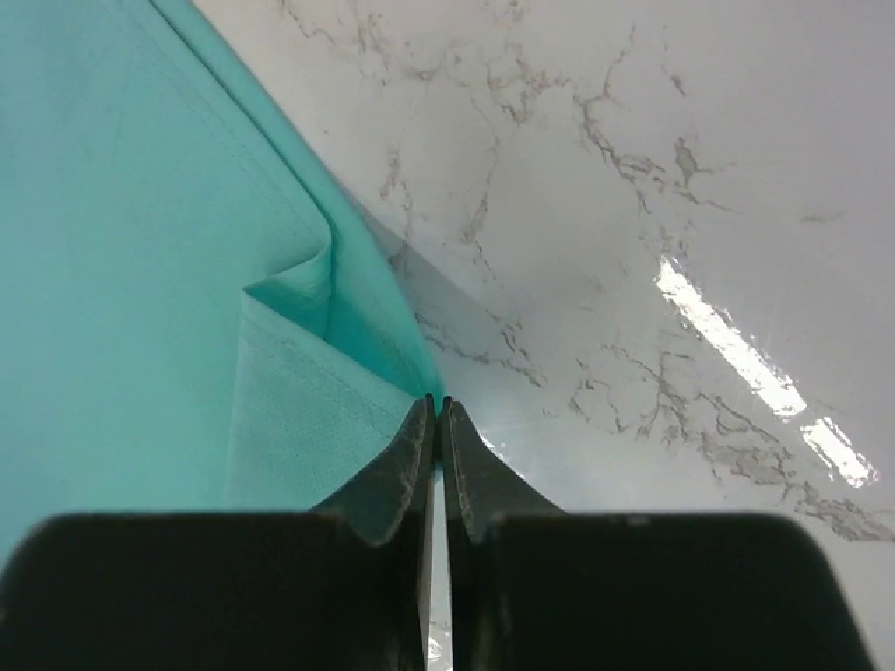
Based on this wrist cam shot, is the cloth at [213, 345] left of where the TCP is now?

yep

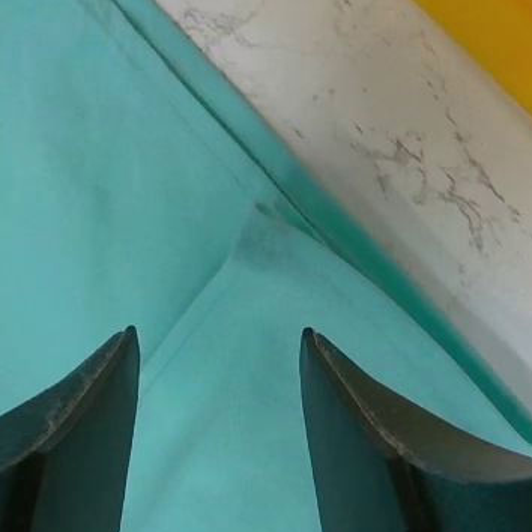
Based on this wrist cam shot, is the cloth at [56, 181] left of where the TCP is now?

yep

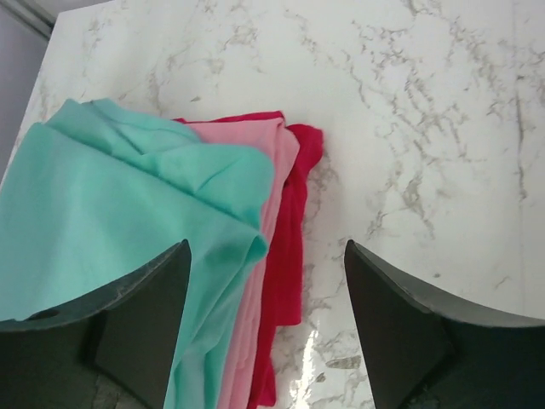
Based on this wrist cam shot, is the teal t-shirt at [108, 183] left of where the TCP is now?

yep

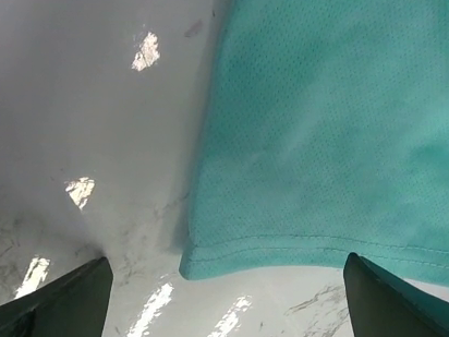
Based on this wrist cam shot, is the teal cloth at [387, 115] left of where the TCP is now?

nope

